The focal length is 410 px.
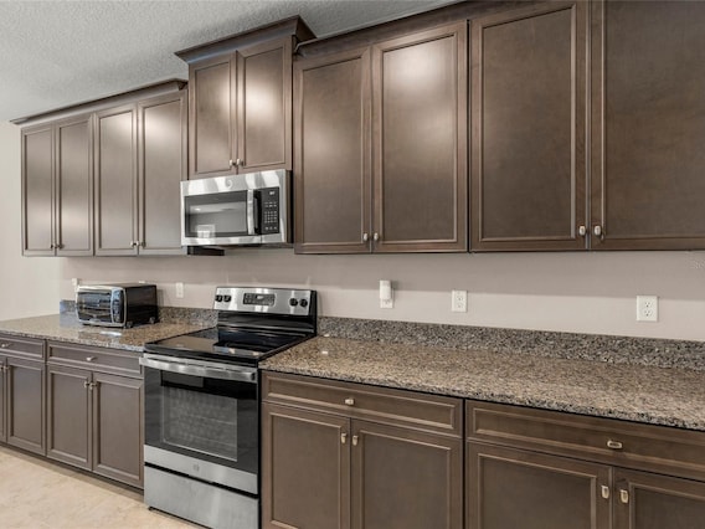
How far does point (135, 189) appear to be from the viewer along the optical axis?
2.77 m

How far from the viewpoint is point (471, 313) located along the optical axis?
2211 mm

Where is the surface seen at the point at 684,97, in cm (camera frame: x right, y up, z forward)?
(124, 62, 157)

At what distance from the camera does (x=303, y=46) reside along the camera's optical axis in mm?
2169

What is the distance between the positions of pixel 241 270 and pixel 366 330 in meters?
1.02

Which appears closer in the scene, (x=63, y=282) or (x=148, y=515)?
(x=148, y=515)

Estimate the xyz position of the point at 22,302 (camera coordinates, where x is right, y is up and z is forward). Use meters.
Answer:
(-3.28, -0.38, 3.91)

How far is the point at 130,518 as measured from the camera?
2.18m

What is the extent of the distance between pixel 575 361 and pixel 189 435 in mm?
1970

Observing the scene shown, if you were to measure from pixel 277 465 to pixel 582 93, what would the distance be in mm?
2100

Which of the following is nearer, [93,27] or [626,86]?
[626,86]

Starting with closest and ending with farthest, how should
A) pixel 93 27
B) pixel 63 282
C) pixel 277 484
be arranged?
pixel 277 484
pixel 93 27
pixel 63 282

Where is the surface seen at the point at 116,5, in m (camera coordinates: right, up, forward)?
(-1.25, 1.37, 2.10)

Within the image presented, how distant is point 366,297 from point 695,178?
1.58m

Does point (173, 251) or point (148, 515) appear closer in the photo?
point (148, 515)

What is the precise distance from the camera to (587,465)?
1410mm

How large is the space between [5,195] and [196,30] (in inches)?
122

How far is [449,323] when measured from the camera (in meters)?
2.25

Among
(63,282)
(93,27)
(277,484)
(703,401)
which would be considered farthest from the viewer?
(63,282)

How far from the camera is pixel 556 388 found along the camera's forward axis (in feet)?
5.09

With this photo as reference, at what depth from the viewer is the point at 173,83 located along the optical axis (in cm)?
258

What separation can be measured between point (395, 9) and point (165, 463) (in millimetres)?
2790

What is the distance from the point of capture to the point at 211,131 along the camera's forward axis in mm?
2436
